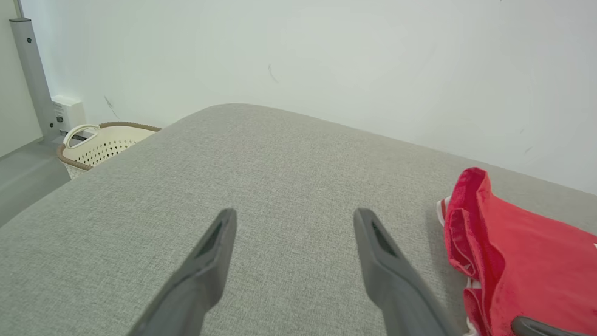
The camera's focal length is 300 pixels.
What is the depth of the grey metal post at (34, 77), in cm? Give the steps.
True size ≈ 30.2 cm
Opposite edges: (19, 18), (51, 140)
Size in the image = √((51 - 19)² + (140 - 18)²) = 126 px
Depth = focal length · true size / size in the image = 300 · 30.2 / 126 = 71.9 cm
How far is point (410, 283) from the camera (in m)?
0.071
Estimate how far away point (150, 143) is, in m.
0.364
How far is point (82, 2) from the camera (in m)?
0.670
